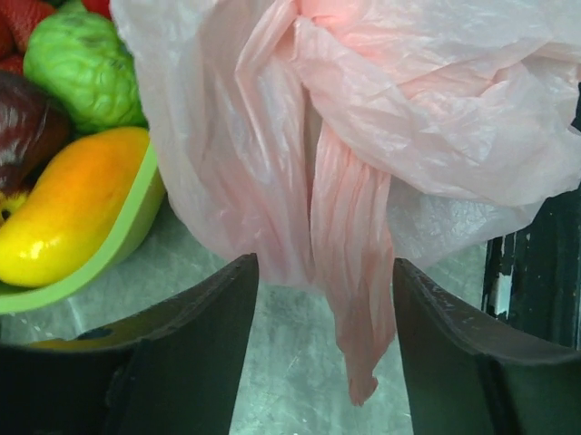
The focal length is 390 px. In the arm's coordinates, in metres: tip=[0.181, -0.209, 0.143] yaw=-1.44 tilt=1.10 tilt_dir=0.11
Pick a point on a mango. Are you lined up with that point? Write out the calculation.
Mango: at (71, 213)
Going straight down, the gripper lands at: (325, 268)
Offset right in the image ≈ -0.134 m
Offset up in the image ≈ 0.030 m
Image right, in the arm's axes = (cos(yaw), sin(yaw)) = (cos(-1.44), sin(-1.44)) = (0.130, -0.991)
Image up, in the arm's axes = (-sin(yaw), cos(yaw)) = (0.991, 0.130)
Move = offset right × image right + offset up × image up = -0.134 × (0.130, -0.991) + 0.030 × (0.991, 0.130) = (0.012, 0.137) m
Goal = tip + move = (0.181, -0.209) + (0.012, 0.137) = (0.193, -0.072) m
Distance to move = √(0.012² + 0.137²) = 0.138 m
Lined up (within 0.02 m)? 0.138 ≥ 0.02, so no
